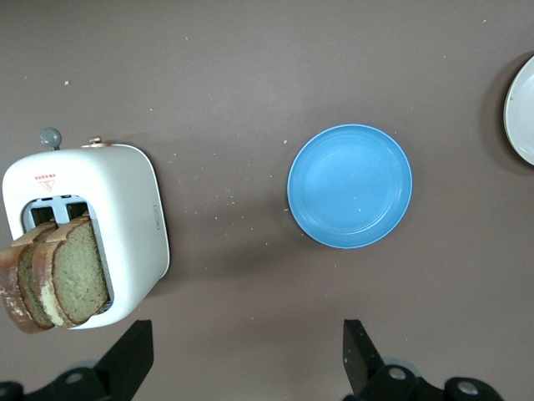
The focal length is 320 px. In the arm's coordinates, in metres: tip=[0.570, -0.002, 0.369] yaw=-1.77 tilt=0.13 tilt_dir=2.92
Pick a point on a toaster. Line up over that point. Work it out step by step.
Toaster: pixel (125, 217)
Spot straight below the gripper: (263, 191)
Error right in the image ≈ -0.166 m
Error up in the image ≈ -0.004 m
Image right, in the arm's axes = (cos(yaw), sin(yaw)) = (cos(-1.77), sin(-1.77)) = (-0.198, -0.980)
Image up, in the arm's axes = (-sin(yaw), cos(yaw)) = (0.980, -0.198)
Move = error right * image right + error up * image up = -0.166 * (-0.198, -0.980) + (-0.004) * (0.980, -0.198) = (0.029, 0.163) m
Target = tip + move = (0.570, -0.002) + (0.029, 0.163) = (0.599, 0.161) m
Distance to move = sqrt(0.029^2 + 0.163^2) = 0.166 m
Already lined up (within 0.02 m)? 0.166 >= 0.02, so no
